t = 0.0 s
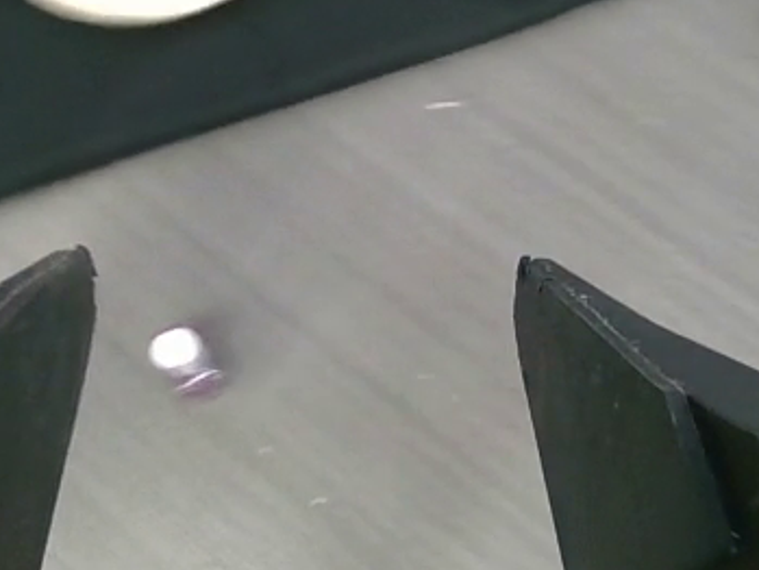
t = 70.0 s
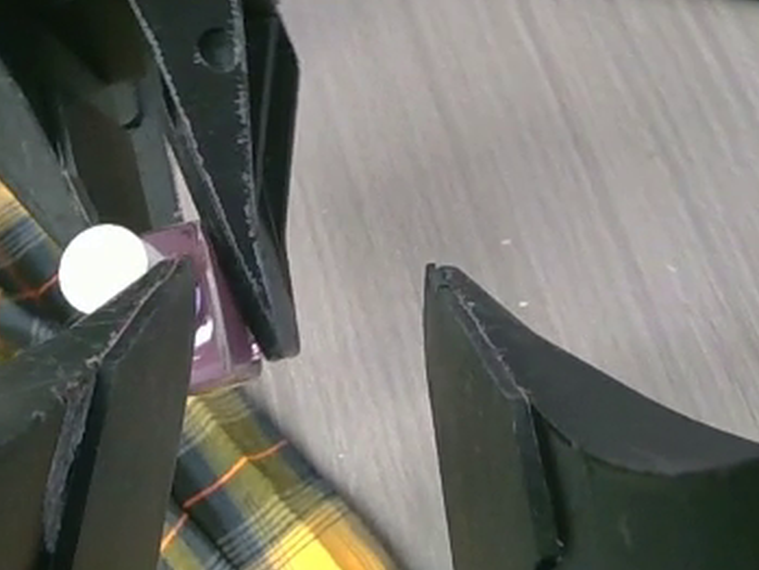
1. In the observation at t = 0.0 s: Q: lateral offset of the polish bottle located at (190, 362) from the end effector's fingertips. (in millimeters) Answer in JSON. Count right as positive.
{"right_mm": -52}
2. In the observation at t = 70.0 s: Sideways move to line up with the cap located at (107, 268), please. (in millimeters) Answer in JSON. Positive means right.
{"right_mm": -32}
